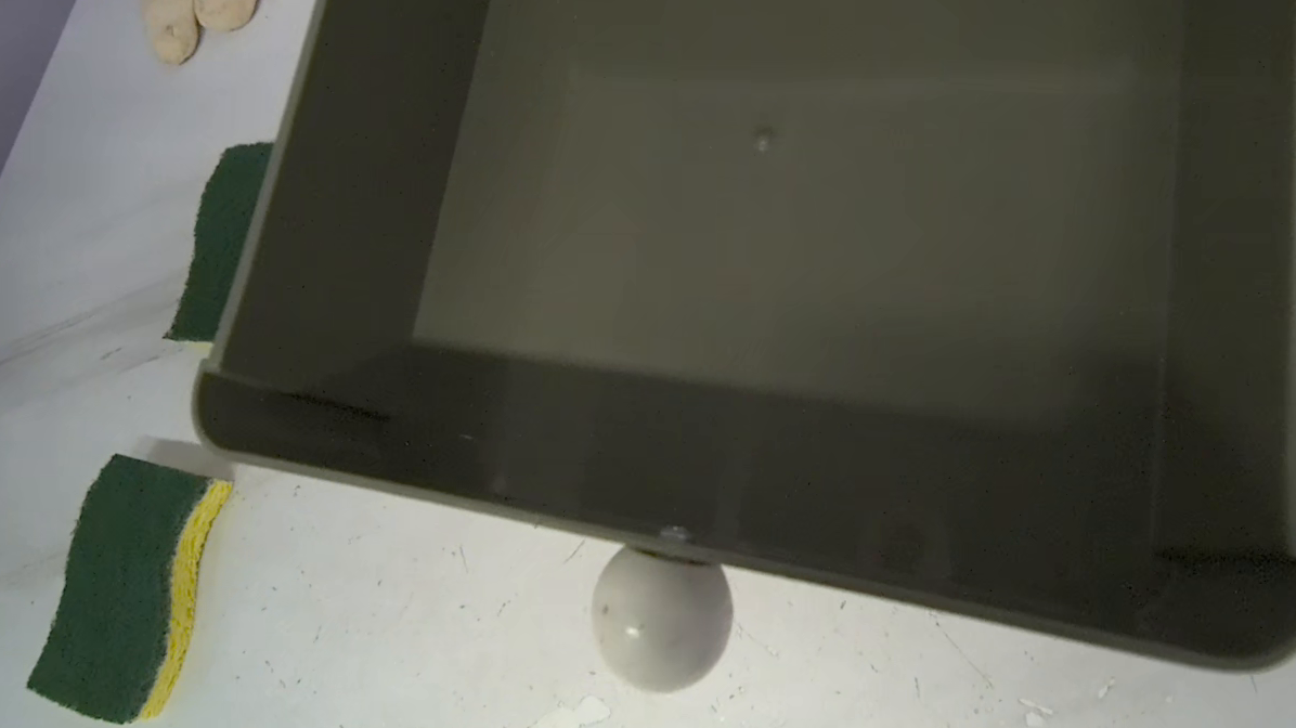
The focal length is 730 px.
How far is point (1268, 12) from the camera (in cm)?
12.3
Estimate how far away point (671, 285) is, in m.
0.186
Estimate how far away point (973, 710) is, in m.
0.274
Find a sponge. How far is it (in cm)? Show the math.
Location: (105, 671)
Opposite edges: (66, 571), (194, 610)
Span in the image = √((194 − 66)² + (610 − 571)²) = 134 px
Actual span ≈ 6.7 cm
Distance = focal length × actual span / span in the image = 730 × 6.7 / 134 = 36.5 cm
